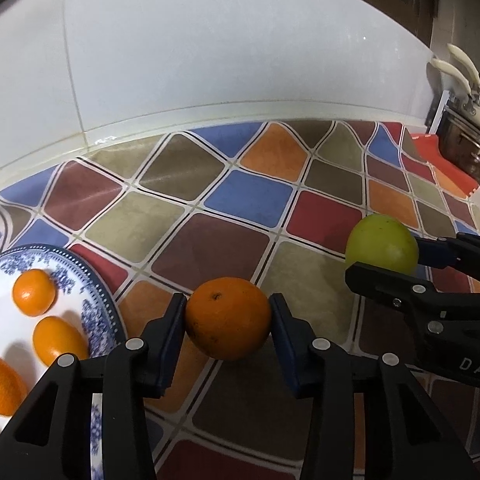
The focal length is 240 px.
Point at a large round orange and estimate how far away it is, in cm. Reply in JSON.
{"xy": [229, 312], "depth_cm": 9.9}
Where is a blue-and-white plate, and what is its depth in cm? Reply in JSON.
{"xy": [84, 303], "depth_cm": 13.0}
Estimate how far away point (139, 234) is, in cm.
18.5
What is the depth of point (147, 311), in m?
0.141
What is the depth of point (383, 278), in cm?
10.5
